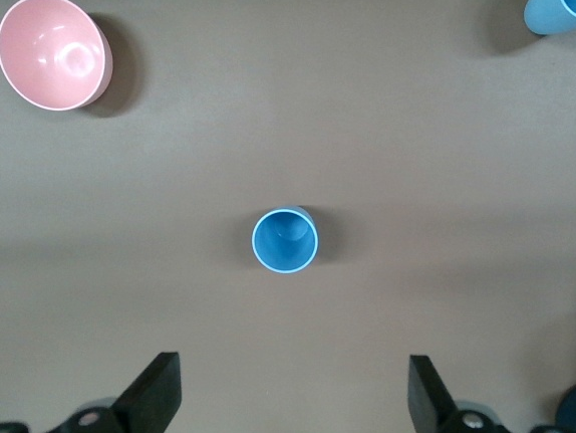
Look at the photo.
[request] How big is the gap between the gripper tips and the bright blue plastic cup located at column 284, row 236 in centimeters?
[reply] 40.3
